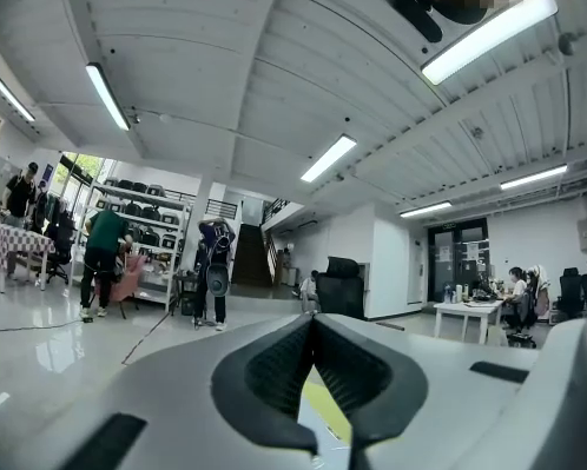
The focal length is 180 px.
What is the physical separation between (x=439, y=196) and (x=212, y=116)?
14.461ft

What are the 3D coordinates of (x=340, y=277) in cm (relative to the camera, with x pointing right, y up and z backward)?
(38.5, -35.8, -144.1)

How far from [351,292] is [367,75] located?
2.054 m

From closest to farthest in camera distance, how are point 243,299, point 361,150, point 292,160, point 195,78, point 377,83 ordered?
point 377,83 < point 195,78 < point 361,150 < point 292,160 < point 243,299

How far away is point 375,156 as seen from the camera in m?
2.367

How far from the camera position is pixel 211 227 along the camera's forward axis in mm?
2547

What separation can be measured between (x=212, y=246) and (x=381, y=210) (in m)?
3.692

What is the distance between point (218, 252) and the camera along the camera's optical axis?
2.480 metres

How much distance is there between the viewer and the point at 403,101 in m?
1.433

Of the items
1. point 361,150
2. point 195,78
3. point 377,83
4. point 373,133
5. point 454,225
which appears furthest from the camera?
point 454,225

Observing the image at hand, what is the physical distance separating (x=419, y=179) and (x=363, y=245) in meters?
1.920

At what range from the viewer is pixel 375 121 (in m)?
1.827

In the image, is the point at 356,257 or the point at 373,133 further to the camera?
the point at 356,257

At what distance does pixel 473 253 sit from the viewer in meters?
3.505

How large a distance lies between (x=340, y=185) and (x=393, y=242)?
206.3cm

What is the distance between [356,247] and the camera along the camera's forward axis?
4.225 m

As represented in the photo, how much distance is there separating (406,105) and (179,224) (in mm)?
3652

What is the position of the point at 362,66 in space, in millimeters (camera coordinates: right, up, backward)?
(606, 1572, -1193)

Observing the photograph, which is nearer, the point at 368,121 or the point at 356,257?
the point at 368,121

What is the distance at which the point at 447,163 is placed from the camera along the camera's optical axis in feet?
7.063

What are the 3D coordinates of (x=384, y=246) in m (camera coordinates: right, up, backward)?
(2.157, -0.293, -3.906)

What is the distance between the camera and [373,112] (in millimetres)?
1698
